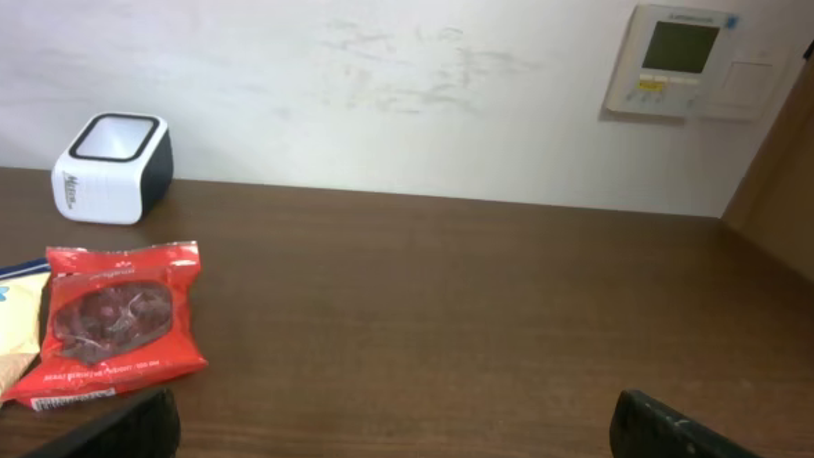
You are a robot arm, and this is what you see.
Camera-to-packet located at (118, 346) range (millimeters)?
292
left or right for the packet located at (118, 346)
left
